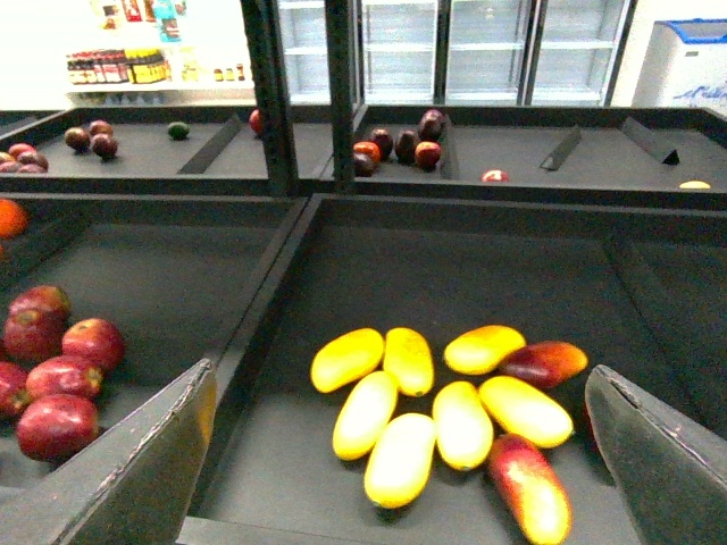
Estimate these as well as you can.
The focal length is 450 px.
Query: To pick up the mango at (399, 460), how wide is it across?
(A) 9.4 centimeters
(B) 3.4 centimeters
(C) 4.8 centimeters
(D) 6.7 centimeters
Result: (D) 6.7 centimeters
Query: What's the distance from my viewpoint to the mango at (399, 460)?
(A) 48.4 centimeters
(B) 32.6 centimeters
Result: (A) 48.4 centimeters
